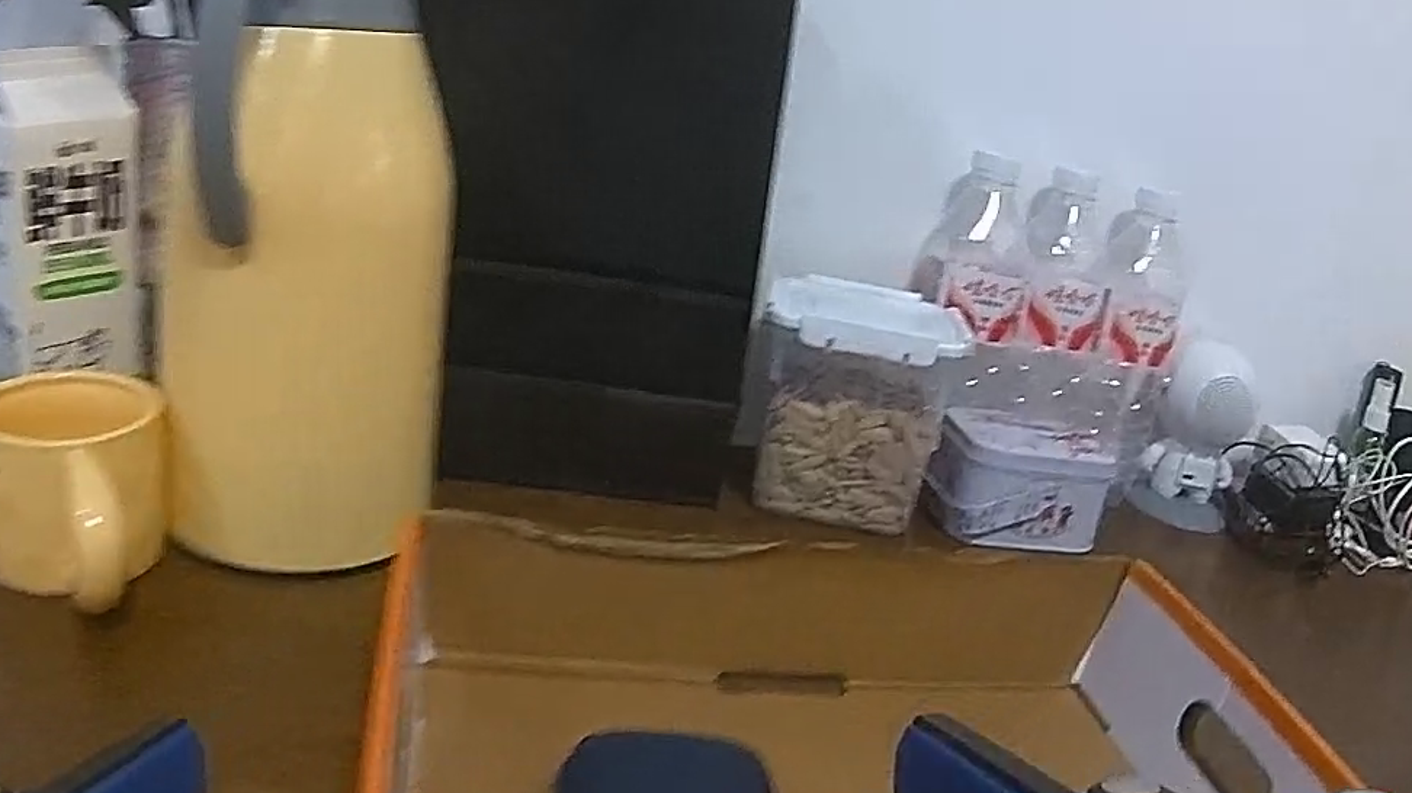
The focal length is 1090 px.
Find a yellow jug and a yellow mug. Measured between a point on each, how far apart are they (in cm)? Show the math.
Yellow jug: pixel (313, 172), depth ≈ 43.4 cm
Yellow mug: pixel (63, 453), depth ≈ 42.3 cm
Offset in the image plane ≈ 15.8 cm
Depth offset = 43.4 − 42.3 = 1.1 cm
Distance = √(offset in the image plane² + depth offset²) = √(15.8² + 1.1²) = 15.8 cm
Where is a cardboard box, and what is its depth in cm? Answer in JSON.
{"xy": [523, 638], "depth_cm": 44.2}
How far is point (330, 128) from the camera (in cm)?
43.4
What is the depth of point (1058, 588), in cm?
44.3
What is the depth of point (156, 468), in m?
0.475
